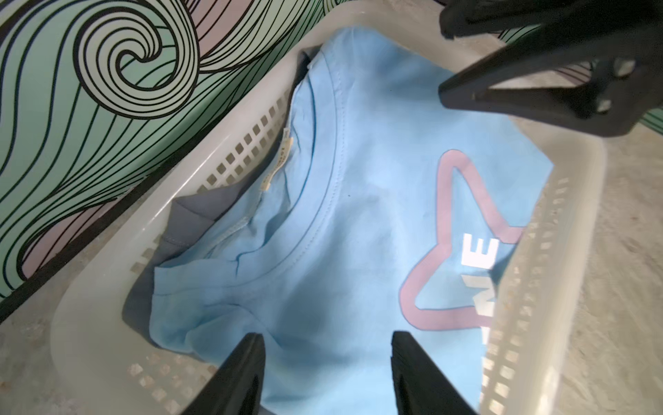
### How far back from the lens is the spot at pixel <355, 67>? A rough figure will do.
Estimated at 19 cm.

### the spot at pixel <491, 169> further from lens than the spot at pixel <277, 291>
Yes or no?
yes

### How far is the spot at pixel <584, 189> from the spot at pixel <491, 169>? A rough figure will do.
They're about 7 cm apart.

